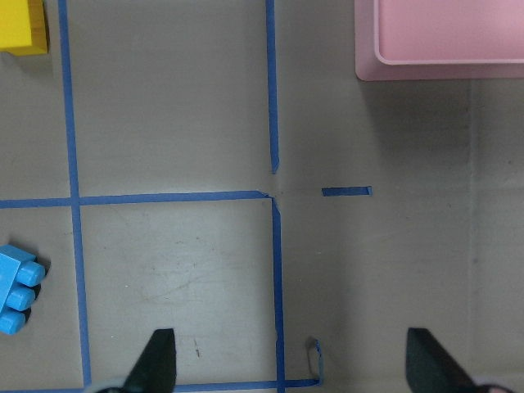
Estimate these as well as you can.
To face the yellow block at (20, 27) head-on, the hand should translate 27.7 centimeters left and 21.2 centimeters up.
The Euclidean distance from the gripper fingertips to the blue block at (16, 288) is 41.0 centimeters.
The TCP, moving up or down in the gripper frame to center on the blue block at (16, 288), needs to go 7.8 centimeters down.
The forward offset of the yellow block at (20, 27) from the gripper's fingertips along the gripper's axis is 27.0 centimeters.
